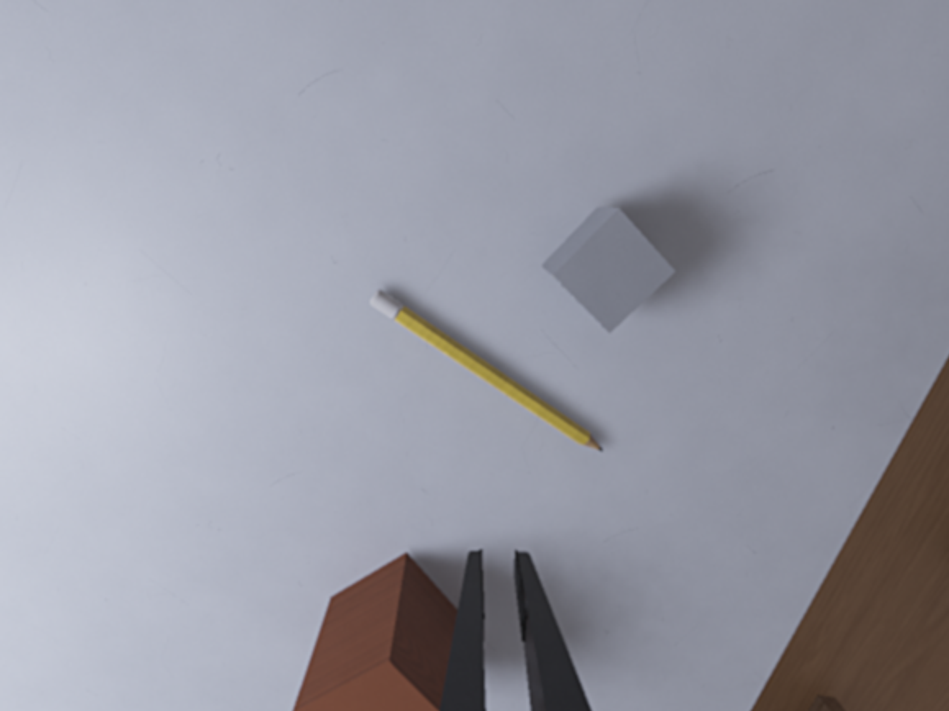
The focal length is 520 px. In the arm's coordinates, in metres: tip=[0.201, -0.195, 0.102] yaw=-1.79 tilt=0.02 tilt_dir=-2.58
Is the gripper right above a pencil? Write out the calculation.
Pencil: pixel (481, 369)
Spot straight below the gripper: (481, 388)
Gap right in the image ≈ 0.000 m
Gap up in the image ≈ 0.011 m
Image right, in the arm's axes = (cos(yaw), sin(yaw)) = (cos(-1.79), sin(-1.79)) = (-0.217, -0.976)
Image up, in the arm's axes = (-sin(yaw), cos(yaw)) = (0.976, -0.217)
Move = gap right × image right + gap up × image up = 0.000 × (-0.217, -0.976) + 0.011 × (0.976, -0.217) = (0.011, -0.002) m
New position = tip + move = (0.201, -0.195) + (0.011, -0.002) = (0.212, -0.197) m
Distance to move = √(0.011² + (-0.002)²) = 0.011 m
Lined up (within 0.02 m)? 0.011 < 0.02, so yes
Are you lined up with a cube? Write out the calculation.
Cube: pixel (608, 267)
Spot straight below the gripper: (481, 388)
Gap right in the image ≈ 0.045 m
Gap up in the image ≈ 0.059 m
Image right, in the arm's axes = (cos(yaw), sin(yaw)) = (cos(-1.79), sin(-1.79)) = (-0.217, -0.976)
Image up, in the arm's axes = (-sin(yaw), cos(yaw)) = (0.976, -0.217)
Move = gap right × image right + gap up × image up = 0.045 × (-0.217, -0.976) + 0.059 × (0.976, -0.217) = (0.048, -0.057) m
New position = tip + move = (0.201, -0.195) + (0.048, -0.057) = (0.249, -0.252) m
Distance to move = √(0.048² + (-0.057)²) = 0.075 m
Lined up (within 0.02 m)? 0.075 ≥ 0.02, so no
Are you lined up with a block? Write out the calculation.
Block: pixel (381, 672)
Spot straight below the gripper: (481, 388)
Gap right in the image ≈ -0.041 m
Gap up in the image ≈ -0.099 m
Image right, in the arm's axes = (cos(yaw), sin(yaw)) = (cos(-1.79), sin(-1.79)) = (-0.217, -0.976)
Image up, in the arm's axes = (-sin(yaw), cos(yaw)) = (0.976, -0.217)
Move = gap right × image right + gap up × image up = -0.041 × (-0.217, -0.976) + (-0.099) × (0.976, -0.217) = (-0.088, 0.061) m
New position = tip + move = (0.201, -0.195) + (-0.088, 0.061) = (0.113, -0.134) m
Distance to move = √((-0.088)² + 0.061²) = 0.107 m
Lined up (within 0.02 m)? 0.107 ≥ 0.02, so no
